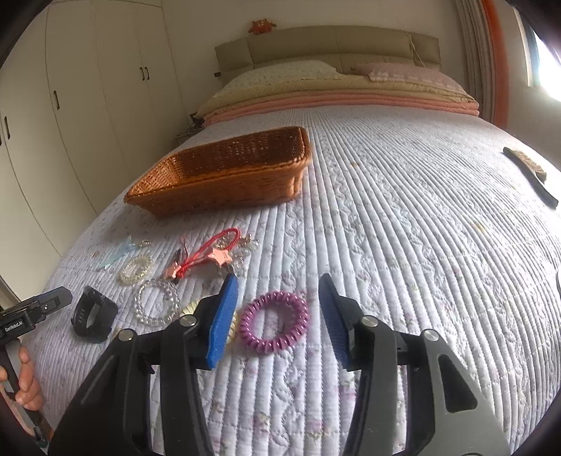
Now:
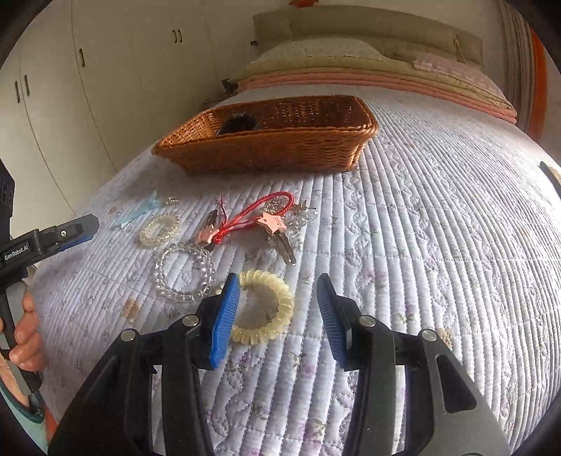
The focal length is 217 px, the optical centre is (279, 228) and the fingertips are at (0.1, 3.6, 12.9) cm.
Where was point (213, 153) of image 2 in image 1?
[175, 199]
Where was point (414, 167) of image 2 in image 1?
[356, 186]
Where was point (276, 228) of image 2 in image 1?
[223, 261]
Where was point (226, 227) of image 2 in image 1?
[187, 263]
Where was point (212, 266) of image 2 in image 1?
[178, 296]
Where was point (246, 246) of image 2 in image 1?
[202, 277]
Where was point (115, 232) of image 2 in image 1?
[100, 273]
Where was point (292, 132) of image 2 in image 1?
[234, 176]
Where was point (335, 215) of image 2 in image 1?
[275, 243]
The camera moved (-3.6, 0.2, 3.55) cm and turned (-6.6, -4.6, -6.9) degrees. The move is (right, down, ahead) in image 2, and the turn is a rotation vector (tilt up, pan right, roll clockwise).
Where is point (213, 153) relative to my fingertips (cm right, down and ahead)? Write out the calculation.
Same point in image 1: (175, 199)
Lens distortion: too large to triangulate
Estimated depth: about 23.5 cm
Right of the camera: about -7.7 cm
Down from the camera: about -8.7 cm
Offset = (right, down, depth) - fingertips = (-7.7, -8.7, 23.5) - (0.1, 3.6, 12.9) = (-7.8, -12.3, 10.6) cm
Between the fingers? no
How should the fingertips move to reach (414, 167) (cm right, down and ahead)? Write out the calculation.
Same point in image 1: (356, 186)
Lens distortion: too large to triangulate
Estimated depth: about 23.4 cm
Right of the camera: about 17.6 cm
Down from the camera: about -7.9 cm
Offset = (right, down, depth) - fingertips = (17.6, -7.9, 23.4) - (0.1, 3.6, 12.9) = (17.5, -11.5, 10.5) cm
Between the fingers? no
